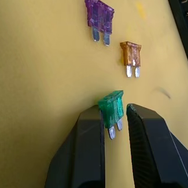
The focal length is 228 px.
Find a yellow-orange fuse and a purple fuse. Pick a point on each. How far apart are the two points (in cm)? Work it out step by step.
Yellow-orange fuse: at (131, 54), depth ≈ 13.5 cm
Purple fuse: at (100, 14), depth ≈ 11.1 cm
Difference across the image ≈ 2.5 cm
Depth difference = 13.5 - 11.1 = 2.4 cm
Distance = √(difference across the image² + depth difference²) = √(2.5² + 2.4²) = 3.5 cm
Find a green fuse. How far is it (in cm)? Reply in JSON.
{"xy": [111, 109], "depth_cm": 9.8}
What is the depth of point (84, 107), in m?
0.10
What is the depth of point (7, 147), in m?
0.07
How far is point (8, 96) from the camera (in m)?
0.07
